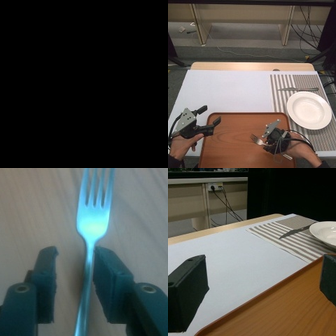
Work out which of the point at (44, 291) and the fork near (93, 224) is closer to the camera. The point at (44, 291)
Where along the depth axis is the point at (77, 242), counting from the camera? Around 0.142 metres
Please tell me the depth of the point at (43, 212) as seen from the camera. Around 0.142 metres
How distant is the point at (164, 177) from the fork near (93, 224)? Around 0.067 metres
